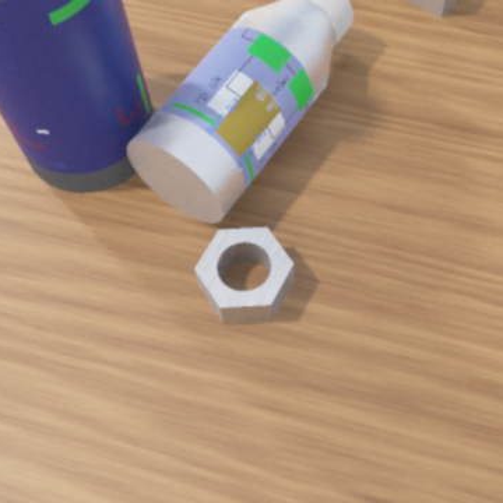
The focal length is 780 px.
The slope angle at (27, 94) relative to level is 90 degrees.
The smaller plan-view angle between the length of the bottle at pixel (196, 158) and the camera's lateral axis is 56 degrees.
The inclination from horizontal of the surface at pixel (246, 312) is 89 degrees.
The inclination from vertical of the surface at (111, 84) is 0 degrees.
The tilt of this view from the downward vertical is 27 degrees.
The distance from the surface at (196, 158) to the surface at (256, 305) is 5.7 cm.
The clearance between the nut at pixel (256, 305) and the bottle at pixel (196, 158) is 0.5 cm.
